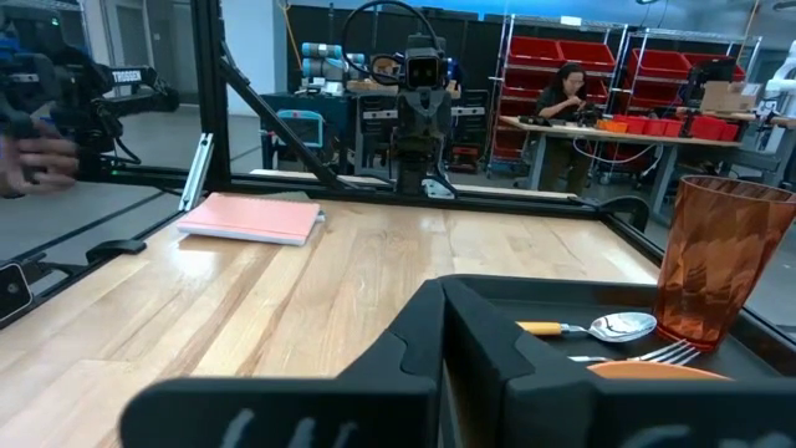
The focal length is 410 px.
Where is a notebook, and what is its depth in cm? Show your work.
Position in the image: (264, 219)
Edges: (189, 211), (313, 225)
Size in the image = sqrt((313 - 189)**2 + (225 - 211)**2) = 125 px
True size ~ 18.5 cm
Depth = focal length * true size / size in the image = 410 * 18.5 / 125 = 60.7 cm
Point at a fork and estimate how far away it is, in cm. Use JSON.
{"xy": [675, 350], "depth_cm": 38.4}
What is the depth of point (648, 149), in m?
3.708
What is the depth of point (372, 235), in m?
0.600
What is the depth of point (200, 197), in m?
0.696
